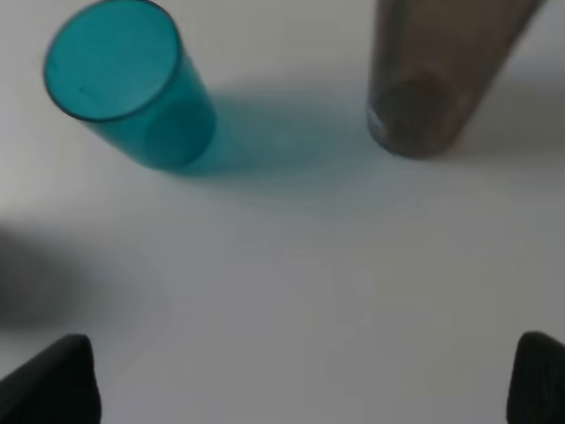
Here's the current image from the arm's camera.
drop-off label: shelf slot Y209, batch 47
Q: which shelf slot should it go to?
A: it should go to shelf slot Y209.
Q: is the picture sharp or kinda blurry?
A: it's fairly blurry, with soft edges on most things.
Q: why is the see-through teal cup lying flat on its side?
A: it isn't, it's standing upright
Q: For this image, determine the depth of the spot at pixel (301, 369). Report lengths in m.
A: 0.318 metres
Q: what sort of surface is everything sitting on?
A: a plain, pale grey or white surface
Q: please estimate depth for the teal cup at (124, 85)
Report lengths in m.
A: 0.329 metres
